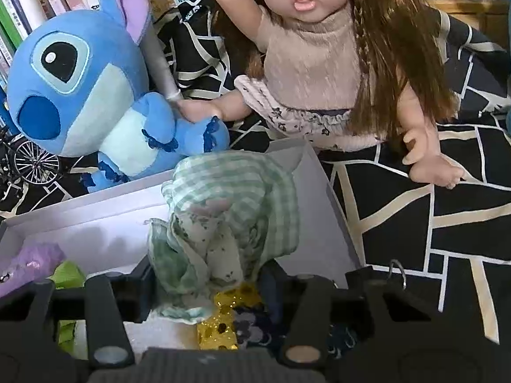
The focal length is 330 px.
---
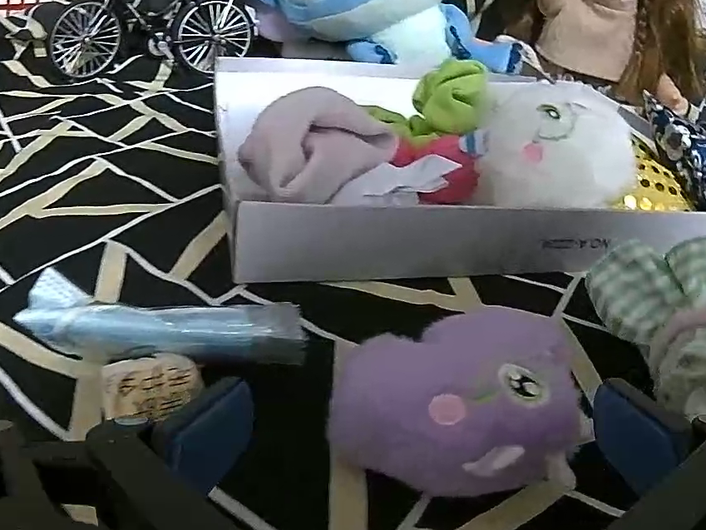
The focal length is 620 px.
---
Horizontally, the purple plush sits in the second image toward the right.
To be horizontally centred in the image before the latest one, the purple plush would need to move right.
